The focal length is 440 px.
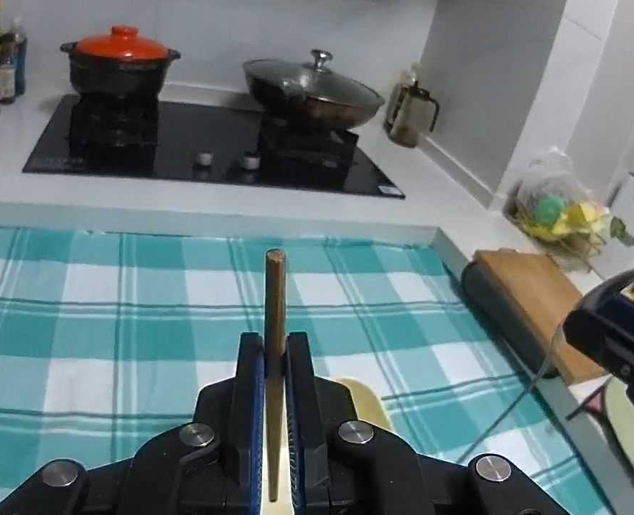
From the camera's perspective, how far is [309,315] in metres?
0.627

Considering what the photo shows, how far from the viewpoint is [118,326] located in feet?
1.655

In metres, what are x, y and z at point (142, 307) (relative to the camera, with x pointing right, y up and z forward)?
(-0.226, -0.067, 0.545)

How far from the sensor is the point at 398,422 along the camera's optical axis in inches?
20.20

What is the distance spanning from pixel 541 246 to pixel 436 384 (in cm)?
53.3

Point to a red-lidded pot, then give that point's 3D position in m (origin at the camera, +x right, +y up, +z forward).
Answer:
(120,64), at (-0.347, 0.348, 0.686)

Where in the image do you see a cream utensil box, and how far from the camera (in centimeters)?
(367, 401), 38.0 centimeters

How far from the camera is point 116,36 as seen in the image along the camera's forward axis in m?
0.709

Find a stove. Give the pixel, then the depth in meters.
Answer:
[216,157], 0.831 meters

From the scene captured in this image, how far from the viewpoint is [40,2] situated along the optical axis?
792mm

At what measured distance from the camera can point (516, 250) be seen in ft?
2.855

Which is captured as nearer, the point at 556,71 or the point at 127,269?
the point at 127,269

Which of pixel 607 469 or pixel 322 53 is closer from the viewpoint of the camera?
pixel 607 469

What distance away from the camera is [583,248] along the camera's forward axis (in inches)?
34.55

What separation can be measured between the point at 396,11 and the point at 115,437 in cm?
123.2

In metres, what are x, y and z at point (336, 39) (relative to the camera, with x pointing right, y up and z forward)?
(0.065, 0.602, 1.129)

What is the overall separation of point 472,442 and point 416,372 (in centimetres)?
13.0

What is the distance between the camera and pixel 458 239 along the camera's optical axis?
83.3 cm

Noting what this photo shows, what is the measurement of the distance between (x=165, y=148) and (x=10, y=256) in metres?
0.381

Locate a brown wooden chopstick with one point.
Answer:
(275, 311)

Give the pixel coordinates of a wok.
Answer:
(313, 92)

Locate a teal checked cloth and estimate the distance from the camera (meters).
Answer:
[44, 333], 0.454 meters

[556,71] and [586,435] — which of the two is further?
[556,71]
